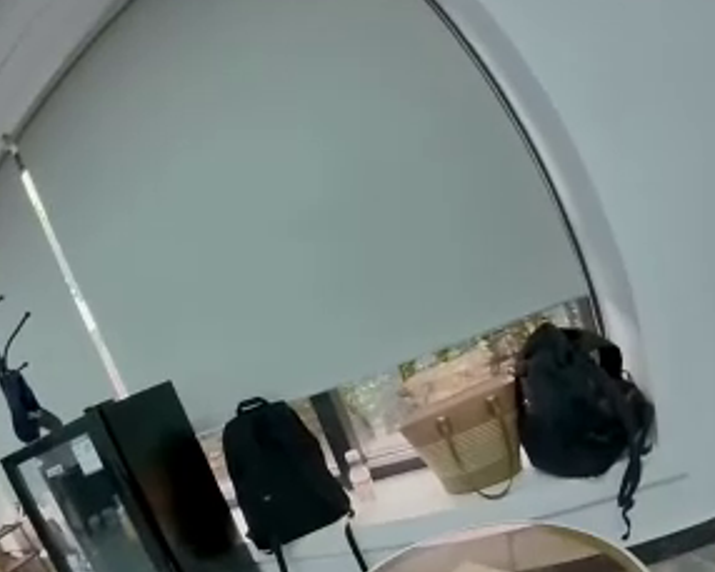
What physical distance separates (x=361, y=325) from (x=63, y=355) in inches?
58.78

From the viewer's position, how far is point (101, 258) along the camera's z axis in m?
1.47

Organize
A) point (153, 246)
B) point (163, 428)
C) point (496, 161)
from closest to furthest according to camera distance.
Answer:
point (163, 428)
point (496, 161)
point (153, 246)

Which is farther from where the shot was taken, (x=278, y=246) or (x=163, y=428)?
(x=278, y=246)

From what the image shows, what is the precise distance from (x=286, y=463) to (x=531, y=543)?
780mm

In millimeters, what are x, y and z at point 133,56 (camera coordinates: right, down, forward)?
(-828, -1057, 1418)

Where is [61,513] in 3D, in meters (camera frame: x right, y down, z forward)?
(-0.834, 0.650, 0.732)

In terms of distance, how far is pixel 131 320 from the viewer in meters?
1.45

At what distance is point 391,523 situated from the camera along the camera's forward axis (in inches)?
42.86

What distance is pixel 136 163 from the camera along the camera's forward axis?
143.0 centimetres

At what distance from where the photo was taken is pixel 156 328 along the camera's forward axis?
1.43 m

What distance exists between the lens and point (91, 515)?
74.9 centimetres

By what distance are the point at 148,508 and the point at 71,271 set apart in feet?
4.22

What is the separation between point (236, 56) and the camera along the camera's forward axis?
1.37 m

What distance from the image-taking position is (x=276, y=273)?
1361 millimetres

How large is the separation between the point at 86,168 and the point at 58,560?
1676mm

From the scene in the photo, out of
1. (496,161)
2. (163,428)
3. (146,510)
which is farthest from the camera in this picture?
(496,161)

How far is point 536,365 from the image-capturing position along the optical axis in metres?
1.05

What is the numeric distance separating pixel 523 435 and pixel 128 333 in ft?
5.05

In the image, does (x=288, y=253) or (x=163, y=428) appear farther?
(x=288, y=253)

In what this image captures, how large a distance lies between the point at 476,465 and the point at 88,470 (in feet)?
3.74

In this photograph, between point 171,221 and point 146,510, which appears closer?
point 146,510

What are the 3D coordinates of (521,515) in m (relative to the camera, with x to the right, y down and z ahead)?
(0.531, 0.616, 1.039)
